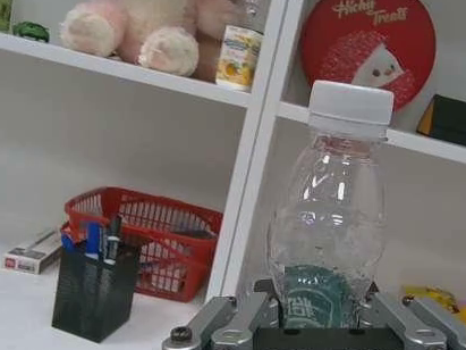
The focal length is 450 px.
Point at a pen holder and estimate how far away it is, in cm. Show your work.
Location: (94, 294)
Opposite edges: (57, 286), (132, 297)
Span in the image = √((132 − 57)² + (297 − 286)²) = 76 px
Real span ≈ 9.5 cm
Distance from the camera = focal length × real span ÷ span in the image = 450 × 9.5 ÷ 76 = 56.2 cm
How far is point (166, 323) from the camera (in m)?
0.64
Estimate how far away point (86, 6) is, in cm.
58.8
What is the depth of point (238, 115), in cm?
80.4
